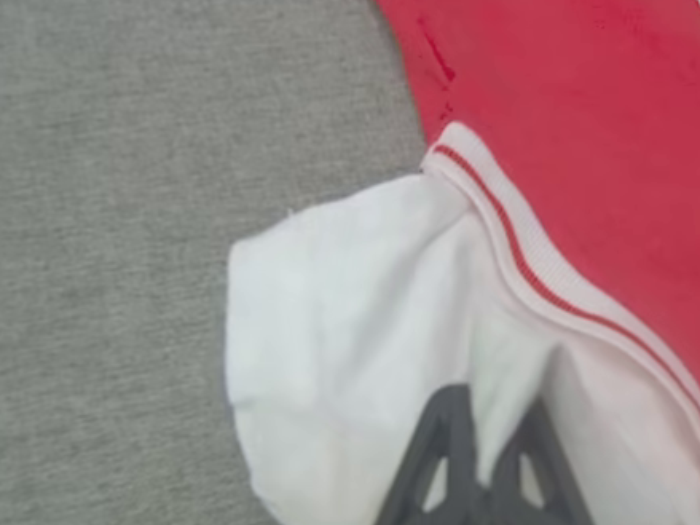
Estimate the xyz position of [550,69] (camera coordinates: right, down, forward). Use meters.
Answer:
(0.055, -0.054, 0.215)

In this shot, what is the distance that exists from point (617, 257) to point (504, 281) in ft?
0.10

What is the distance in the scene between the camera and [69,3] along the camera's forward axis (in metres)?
0.23

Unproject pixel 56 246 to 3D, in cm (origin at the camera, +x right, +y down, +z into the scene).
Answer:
(-6.3, -0.3, 18.7)

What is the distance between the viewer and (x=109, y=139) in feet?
0.66

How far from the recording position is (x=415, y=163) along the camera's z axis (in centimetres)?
19.9

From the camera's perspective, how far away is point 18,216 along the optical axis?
191mm

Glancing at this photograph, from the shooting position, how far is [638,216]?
7.39 inches

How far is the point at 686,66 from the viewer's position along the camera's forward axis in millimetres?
215

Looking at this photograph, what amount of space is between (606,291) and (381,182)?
61mm

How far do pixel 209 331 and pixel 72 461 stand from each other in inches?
1.47

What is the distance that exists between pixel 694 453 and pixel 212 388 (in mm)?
104

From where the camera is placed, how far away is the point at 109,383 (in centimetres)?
17.1

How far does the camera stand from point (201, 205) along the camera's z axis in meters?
0.19

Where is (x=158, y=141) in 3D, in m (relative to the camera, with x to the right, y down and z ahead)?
(-0.044, -0.028, 0.201)

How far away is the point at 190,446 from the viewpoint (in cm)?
16.5
